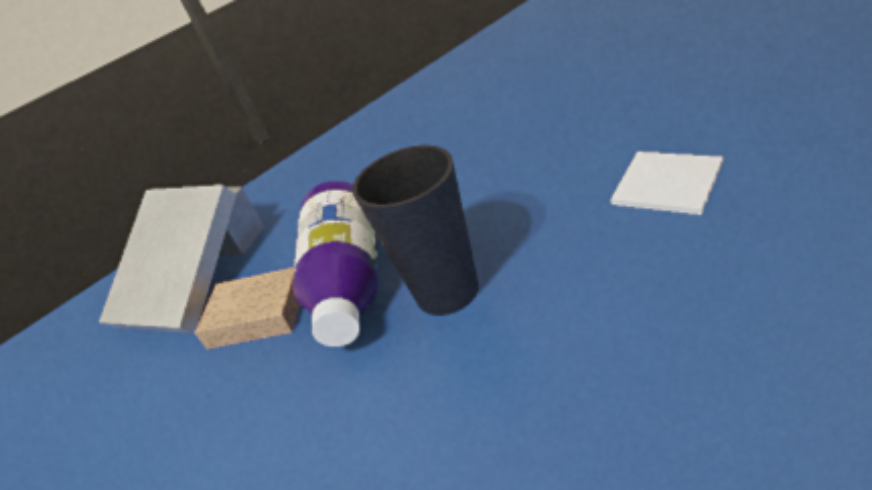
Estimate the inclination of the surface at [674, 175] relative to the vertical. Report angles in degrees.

90°

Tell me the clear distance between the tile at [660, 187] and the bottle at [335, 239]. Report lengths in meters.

0.18 m

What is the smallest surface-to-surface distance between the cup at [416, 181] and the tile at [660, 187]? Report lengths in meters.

0.12 m

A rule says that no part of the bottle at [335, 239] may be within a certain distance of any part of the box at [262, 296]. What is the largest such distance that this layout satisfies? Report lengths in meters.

0.01 m

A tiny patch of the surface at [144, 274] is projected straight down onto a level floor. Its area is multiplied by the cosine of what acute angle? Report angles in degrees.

27°

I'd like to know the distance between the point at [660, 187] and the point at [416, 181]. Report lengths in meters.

0.18 m

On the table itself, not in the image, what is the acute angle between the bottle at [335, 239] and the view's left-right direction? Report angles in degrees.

82°

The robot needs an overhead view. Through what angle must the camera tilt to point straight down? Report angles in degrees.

53°

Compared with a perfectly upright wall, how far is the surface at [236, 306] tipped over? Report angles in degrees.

90°

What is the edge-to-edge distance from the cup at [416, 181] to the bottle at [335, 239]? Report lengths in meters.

0.02 m

